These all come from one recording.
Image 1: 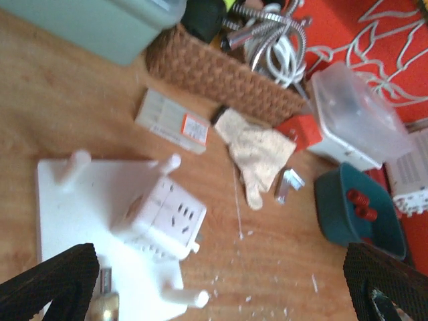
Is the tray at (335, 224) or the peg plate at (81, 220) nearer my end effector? The peg plate
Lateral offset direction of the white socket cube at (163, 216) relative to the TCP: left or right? Left
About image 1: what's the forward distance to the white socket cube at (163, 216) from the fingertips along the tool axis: Approximately 10.2 cm
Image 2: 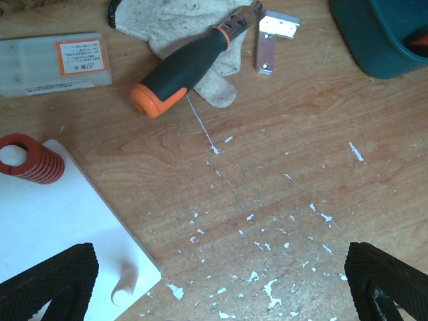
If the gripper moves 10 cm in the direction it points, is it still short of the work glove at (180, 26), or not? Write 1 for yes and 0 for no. 1
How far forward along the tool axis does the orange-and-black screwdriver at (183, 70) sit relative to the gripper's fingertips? Approximately 18.5 cm
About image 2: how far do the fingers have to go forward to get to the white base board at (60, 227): Approximately 10.2 cm
